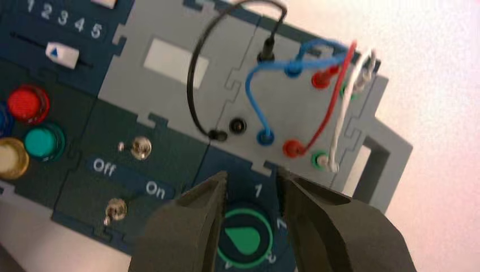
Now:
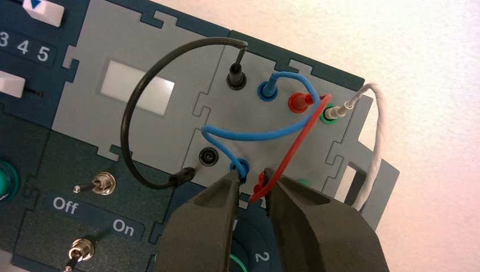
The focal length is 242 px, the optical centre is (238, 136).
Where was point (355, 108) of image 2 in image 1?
[372, 86]
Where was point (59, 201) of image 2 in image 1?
[99, 163]
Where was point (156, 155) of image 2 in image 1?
[190, 123]
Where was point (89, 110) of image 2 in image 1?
[132, 81]
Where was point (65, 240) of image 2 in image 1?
[102, 200]
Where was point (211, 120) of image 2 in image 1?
[242, 93]
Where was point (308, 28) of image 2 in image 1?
[326, 25]
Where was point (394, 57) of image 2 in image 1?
[406, 53]
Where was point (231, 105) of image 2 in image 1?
[260, 81]
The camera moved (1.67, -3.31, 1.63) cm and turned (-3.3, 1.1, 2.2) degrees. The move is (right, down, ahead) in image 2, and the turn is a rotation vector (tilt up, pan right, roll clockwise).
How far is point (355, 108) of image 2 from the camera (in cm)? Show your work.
In image 1: (372, 86)
Lens distortion: small
Without the rotation = (372, 86) rotated by (3.3, -1.1, -2.2) degrees = (366, 67)
Parallax in y = 67 - 108 = -41 px
Pixels from centre = 67 - 136 = -69 px
Depth = (focal length · move down - pixels from centre · move ahead) / parallax = (242 · (-3.31) - (-69) · 1.63) / (-41) = (-801.02 - (-112.47)) / (-41) = -688.55 / (-41) = 16.8 cm
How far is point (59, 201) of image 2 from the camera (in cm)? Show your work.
In image 1: (99, 163)
Lens distortion: small
Without the rotation = (99, 163) rotated by (3.3, -1.1, -2.2) degrees = (94, 155)
Parallax in y = 155 - 201 = -46 px
Pixels from centre = 155 - 136 = 19 px
Depth = (focal length · move down - pixels from centre · move ahead) / parallax = (242 · (-3.31) - 19 · 1.63) / (-46) = (-801.02 - 30.97) / (-46) = -831.99 / (-46) = 18.1 cm
